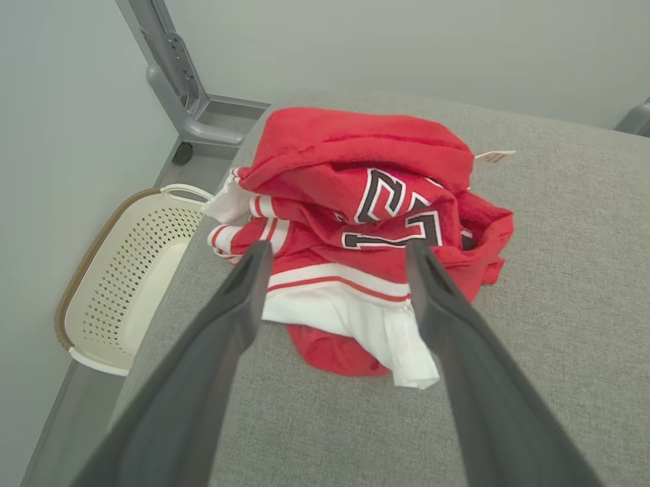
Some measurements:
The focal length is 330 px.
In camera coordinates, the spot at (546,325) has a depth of 0.27 m.
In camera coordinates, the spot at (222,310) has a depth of 0.08 m.
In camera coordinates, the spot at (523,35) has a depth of 0.54 m.
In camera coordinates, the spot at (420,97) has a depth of 0.42 m.
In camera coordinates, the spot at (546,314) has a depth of 0.27 m.
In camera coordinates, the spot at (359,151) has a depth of 0.17 m.
